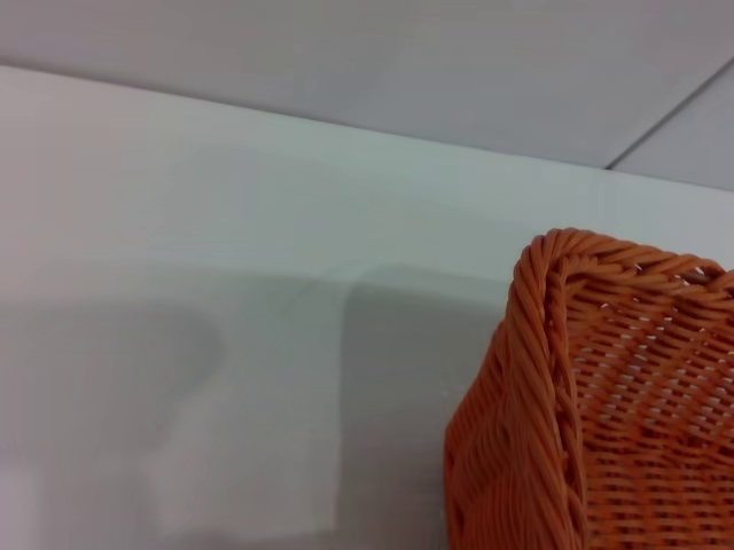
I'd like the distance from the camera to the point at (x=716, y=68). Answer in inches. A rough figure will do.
~14 in
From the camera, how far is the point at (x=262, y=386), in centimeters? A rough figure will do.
~26 cm
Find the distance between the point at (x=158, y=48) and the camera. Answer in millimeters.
~284 mm
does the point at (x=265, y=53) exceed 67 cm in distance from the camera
No
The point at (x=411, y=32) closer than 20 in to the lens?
Yes
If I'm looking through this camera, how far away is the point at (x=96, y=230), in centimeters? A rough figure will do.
~26 cm
